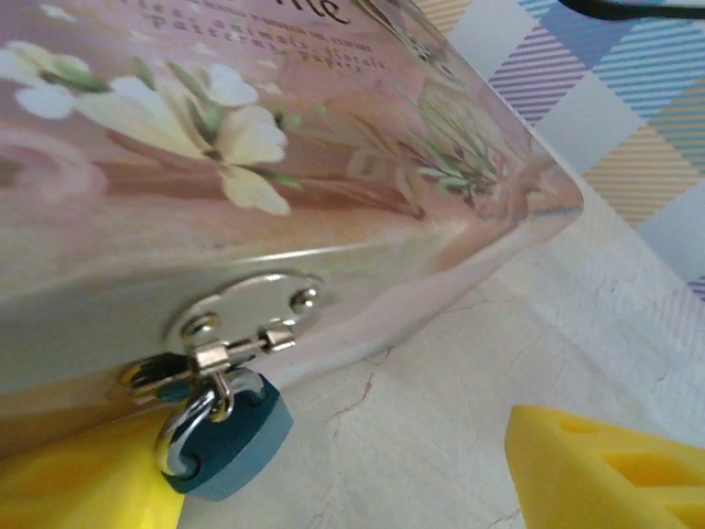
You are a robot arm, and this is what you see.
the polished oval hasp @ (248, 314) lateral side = left
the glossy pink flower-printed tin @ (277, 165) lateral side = left
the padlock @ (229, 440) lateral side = left
